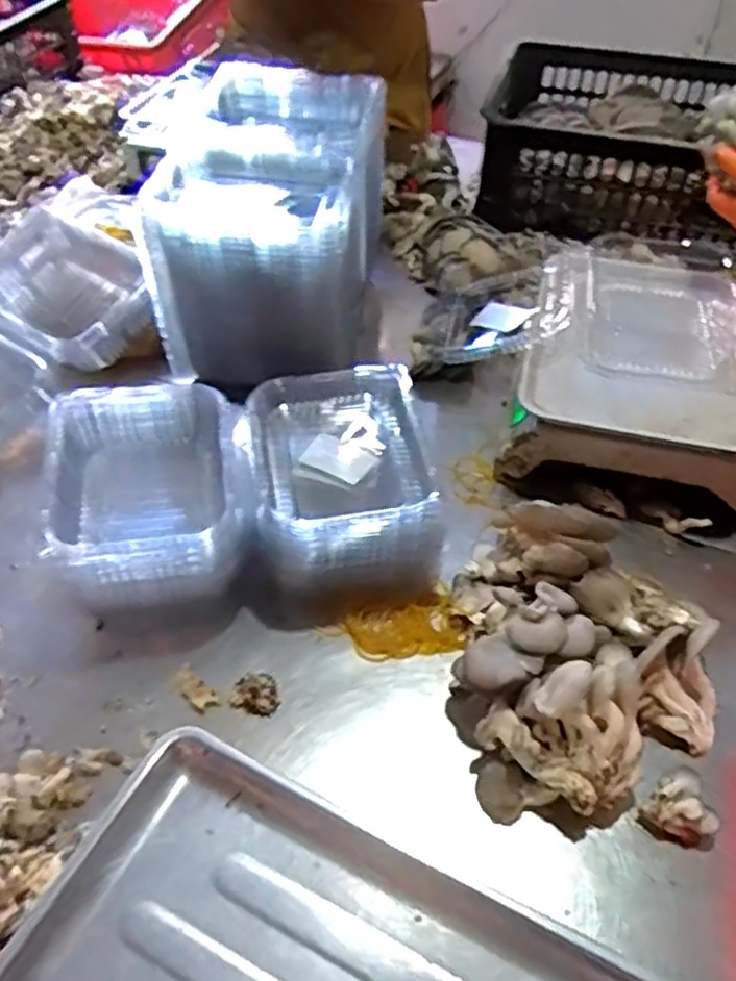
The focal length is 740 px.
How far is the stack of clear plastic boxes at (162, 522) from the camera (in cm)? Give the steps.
Edge pixels: (147, 385), (147, 627)
Actual span: about 21.7 cm
Apparent span = 627 - 385 = 242 px
Depth = focal length * actual span / apparent span = 740 * 21.7 / 242 = 66.4 cm
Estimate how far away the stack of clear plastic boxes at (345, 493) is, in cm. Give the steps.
Edge pixels: (327, 372), (327, 618)
Actual span: about 22.7 cm
Apparent span = 618 - 372 = 246 px
Depth = focal length * actual span / apparent span = 740 * 22.7 / 246 = 68.3 cm
